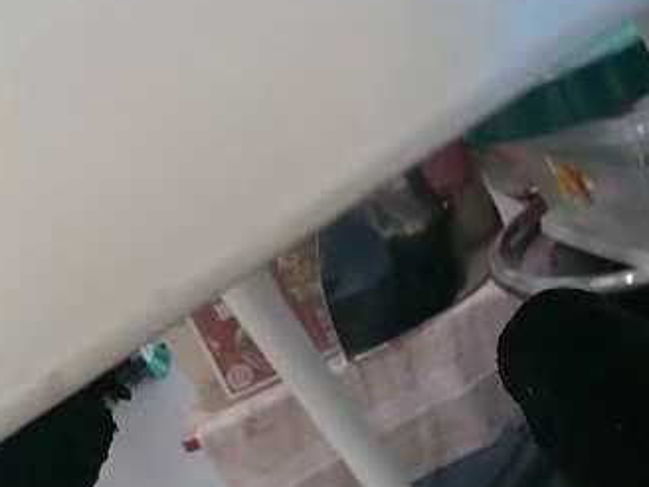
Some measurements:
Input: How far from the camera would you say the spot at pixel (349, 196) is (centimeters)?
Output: 6
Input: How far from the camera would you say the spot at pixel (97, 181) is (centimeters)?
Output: 6
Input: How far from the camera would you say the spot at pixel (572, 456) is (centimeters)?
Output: 9
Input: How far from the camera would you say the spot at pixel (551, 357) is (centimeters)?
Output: 9
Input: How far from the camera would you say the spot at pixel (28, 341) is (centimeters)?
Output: 6
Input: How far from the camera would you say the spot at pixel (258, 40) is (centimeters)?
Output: 6
